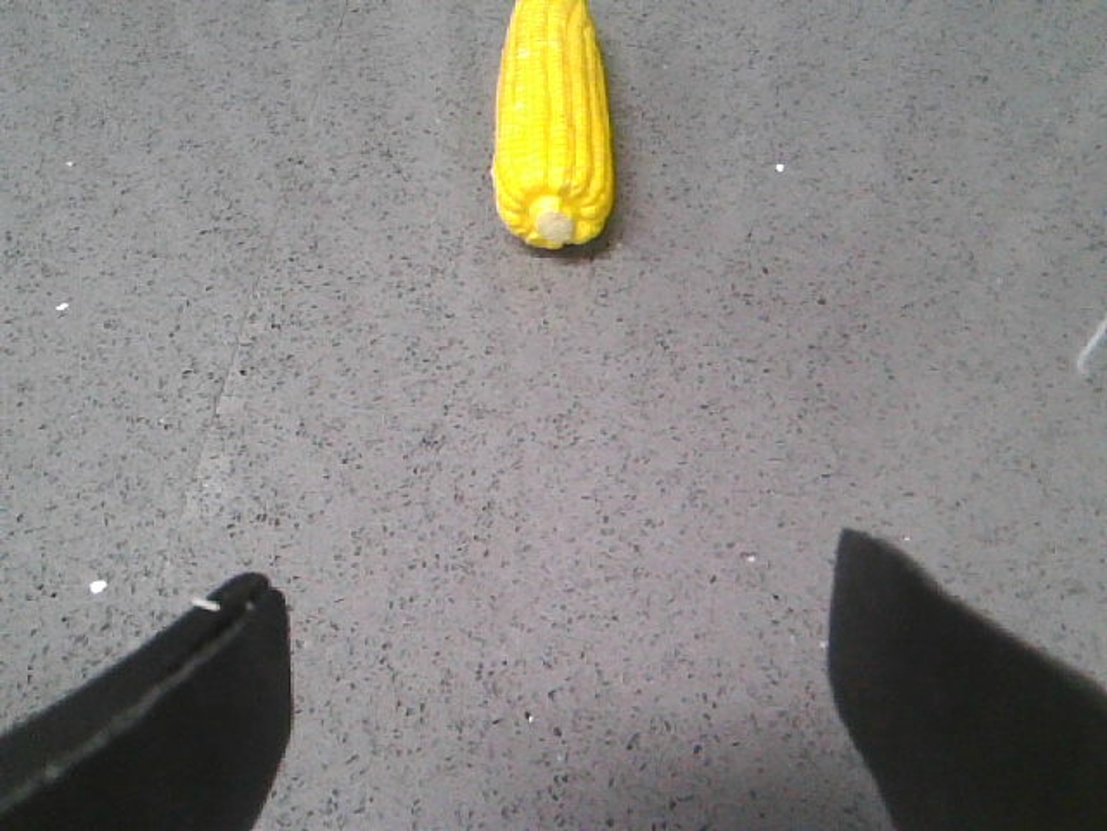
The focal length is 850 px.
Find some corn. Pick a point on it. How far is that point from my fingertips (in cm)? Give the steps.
Where the fingertips would meet: pixel (569, 629), depth ~ 11.7 cm
Corn: pixel (550, 165), depth ~ 33.7 cm
Forward = object depth - fingertip depth = 33.7 - 11.7 = 22.0 cm
Right of the fingertips ~ -0.2 cm
Down from the fingertips ~ -12.3 cm
Total distance = sqrt(forward**2 + right**2 + down**2) = sqrt(22.0**2 + (-0.2)**2 + (-12.3)**2) = 25.2 cm
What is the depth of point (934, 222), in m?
0.373
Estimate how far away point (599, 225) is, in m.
0.354
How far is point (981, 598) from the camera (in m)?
0.278
